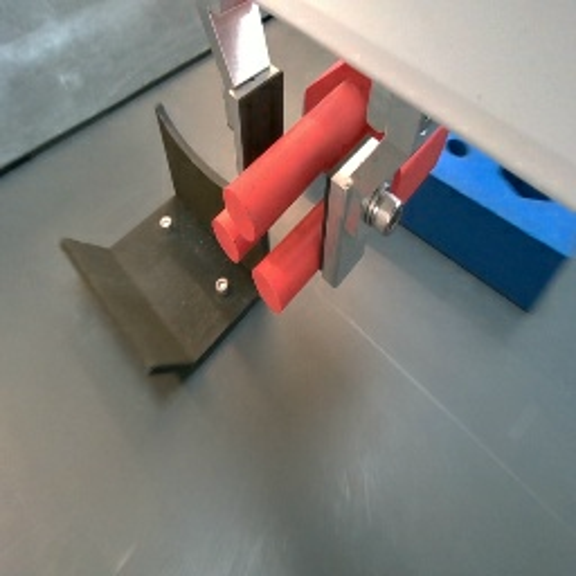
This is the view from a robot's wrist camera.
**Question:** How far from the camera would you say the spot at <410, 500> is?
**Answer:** Roughly 209 mm.

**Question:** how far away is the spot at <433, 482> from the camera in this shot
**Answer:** 214 mm or so.

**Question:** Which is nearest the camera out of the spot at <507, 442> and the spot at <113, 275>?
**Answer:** the spot at <507, 442>

